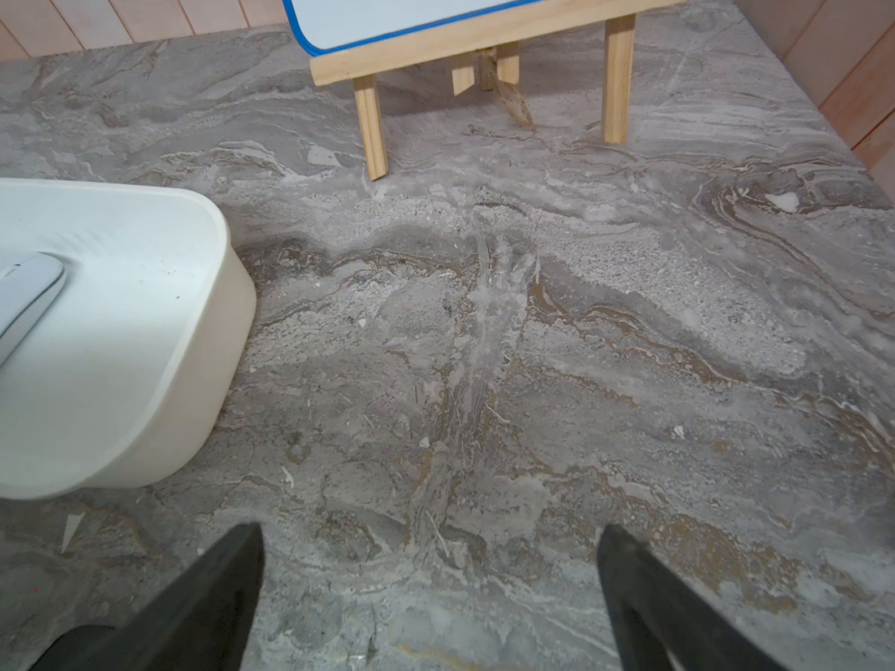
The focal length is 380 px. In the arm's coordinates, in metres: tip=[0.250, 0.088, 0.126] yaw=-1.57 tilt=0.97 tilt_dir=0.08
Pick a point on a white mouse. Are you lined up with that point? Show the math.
White mouse: pixel (5, 288)
Going straight down, the gripper lands at: (454, 548)
Error right in the image ≈ -0.307 m
Error up in the image ≈ 0.143 m
Image right, in the arm's axes = (cos(yaw), sin(yaw)) = (cos(-1.57), sin(-1.57)) = (0.001, -1.000)
Image up, in the arm's axes = (-sin(yaw), cos(yaw)) = (1.000, 0.001)
Move = error right × image right + error up × image up = -0.307 × (0.001, -1.000) + 0.143 × (1.000, 0.001) = (0.143, 0.307) m
New position = tip + move = (0.250, 0.088) + (0.143, 0.307) = (0.393, 0.395) m
Length of the move = √(0.143² + 0.307²) = 0.339 m
Lined up (within 0.02 m)? 0.339 ≥ 0.02, so no
